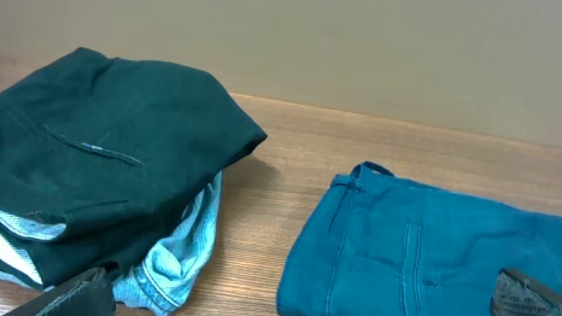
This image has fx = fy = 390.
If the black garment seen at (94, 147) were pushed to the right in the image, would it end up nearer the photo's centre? Yes
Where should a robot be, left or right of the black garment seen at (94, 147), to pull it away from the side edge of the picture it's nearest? Right
